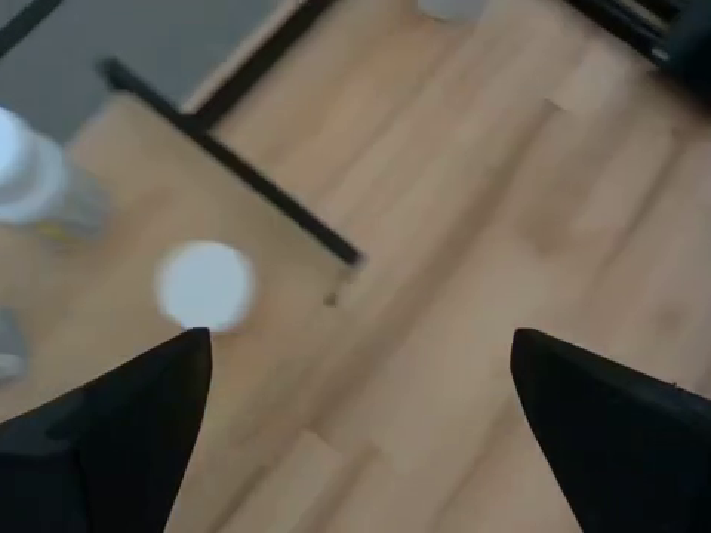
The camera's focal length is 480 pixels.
> What's the distance to the spot at (288, 107) from the camera position in cm?
48.6cm
> Say the depth of the spot at (378, 113). Measure in cm.
49.7cm
> What is the true 3D distance from the spot at (378, 113) to the spot at (473, 89) in cm?
10.7cm
> In this photo, does the spot at (387, 51) lie less than 99cm from the point the shot was taken from? Write 1 for yes and 0 for no.
1
